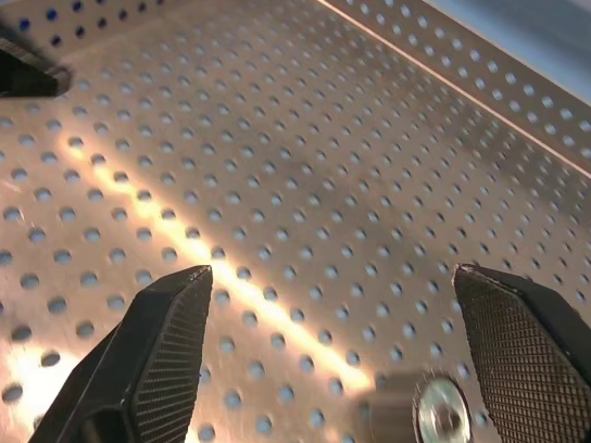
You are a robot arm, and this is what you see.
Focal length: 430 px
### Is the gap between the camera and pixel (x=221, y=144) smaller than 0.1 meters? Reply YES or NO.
NO

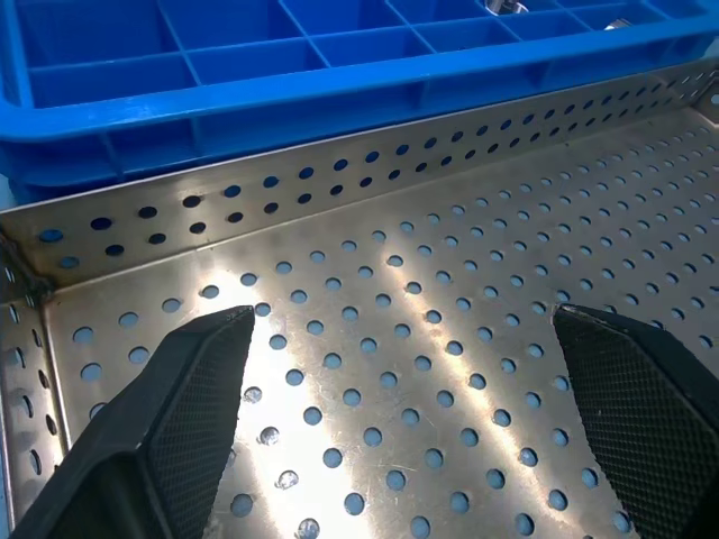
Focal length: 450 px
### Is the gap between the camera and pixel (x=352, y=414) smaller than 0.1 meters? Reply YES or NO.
NO

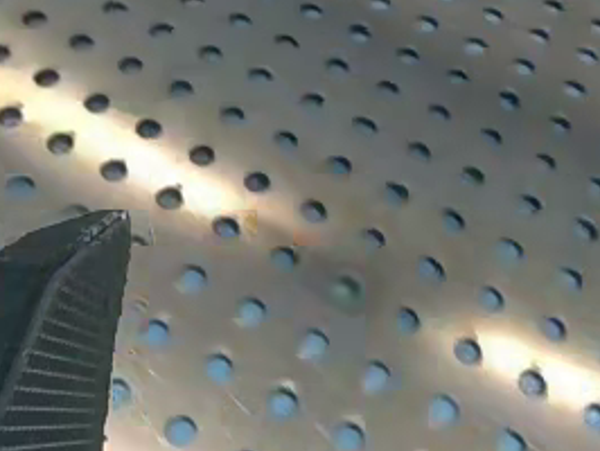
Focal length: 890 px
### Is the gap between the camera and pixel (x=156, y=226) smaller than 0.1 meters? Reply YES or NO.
NO

